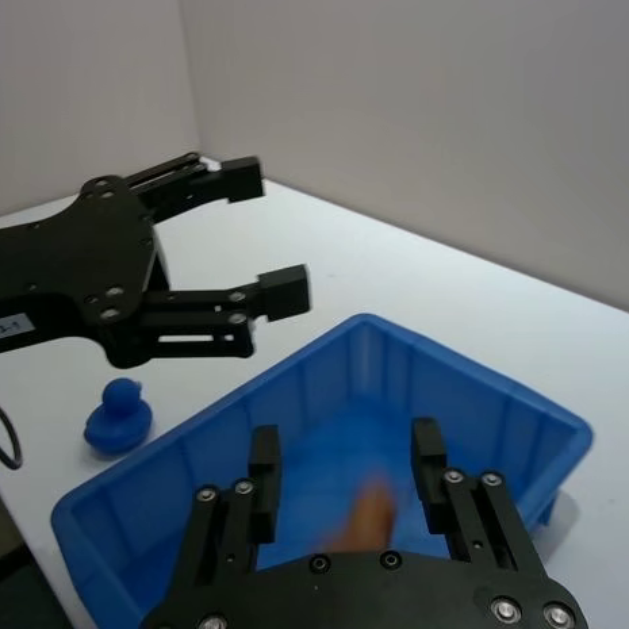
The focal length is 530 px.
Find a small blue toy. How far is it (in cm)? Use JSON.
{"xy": [119, 415], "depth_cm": 38.3}
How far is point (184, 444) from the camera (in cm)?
30.5
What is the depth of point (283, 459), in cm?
36.8
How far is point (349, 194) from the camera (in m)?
0.710
